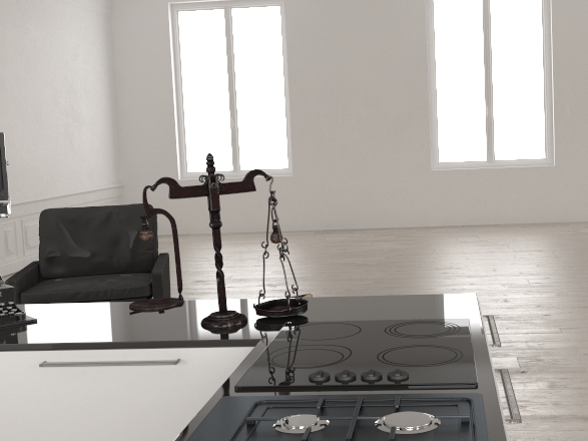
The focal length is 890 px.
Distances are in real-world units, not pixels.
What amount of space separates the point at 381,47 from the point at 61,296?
322 inches

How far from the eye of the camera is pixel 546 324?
619cm

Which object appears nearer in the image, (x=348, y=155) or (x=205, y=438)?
(x=205, y=438)

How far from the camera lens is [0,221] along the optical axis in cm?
999

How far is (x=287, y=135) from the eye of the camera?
13.3 metres

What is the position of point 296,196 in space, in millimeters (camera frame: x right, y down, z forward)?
(36, -351, 13222)

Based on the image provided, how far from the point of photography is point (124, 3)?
1335 cm

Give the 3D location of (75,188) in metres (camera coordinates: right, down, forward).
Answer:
(-2.88, -0.42, 12.00)

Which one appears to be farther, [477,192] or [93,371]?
[477,192]

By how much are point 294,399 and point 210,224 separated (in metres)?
0.87

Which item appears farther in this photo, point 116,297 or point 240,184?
point 116,297

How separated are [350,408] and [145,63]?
40.1ft

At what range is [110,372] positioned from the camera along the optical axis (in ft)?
7.87

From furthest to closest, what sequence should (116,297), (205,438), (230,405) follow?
(116,297)
(230,405)
(205,438)

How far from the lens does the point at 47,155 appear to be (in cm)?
1121

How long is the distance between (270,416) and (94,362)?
33.6 inches

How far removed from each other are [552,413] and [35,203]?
792 cm

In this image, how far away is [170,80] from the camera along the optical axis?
43.8 feet

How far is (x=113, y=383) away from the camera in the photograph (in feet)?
7.87

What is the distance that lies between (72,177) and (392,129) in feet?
14.8

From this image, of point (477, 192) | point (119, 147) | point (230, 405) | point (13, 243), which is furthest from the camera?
point (119, 147)

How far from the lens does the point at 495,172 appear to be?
12695mm

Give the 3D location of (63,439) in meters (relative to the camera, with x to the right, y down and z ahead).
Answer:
(-0.62, 0.59, 2.44)
